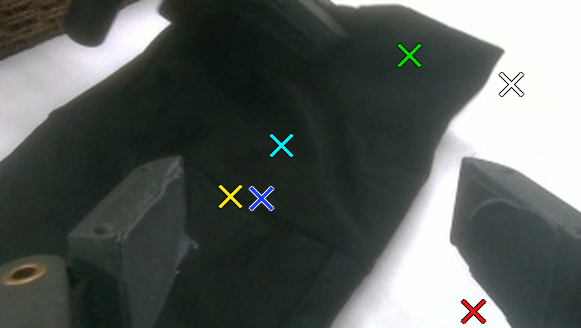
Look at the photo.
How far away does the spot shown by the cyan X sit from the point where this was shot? 9.6 in
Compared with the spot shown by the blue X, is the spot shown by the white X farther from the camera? Yes
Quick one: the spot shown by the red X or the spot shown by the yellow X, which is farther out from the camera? The spot shown by the yellow X
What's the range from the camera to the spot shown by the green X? 9.5 in
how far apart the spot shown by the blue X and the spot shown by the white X 6.7 in
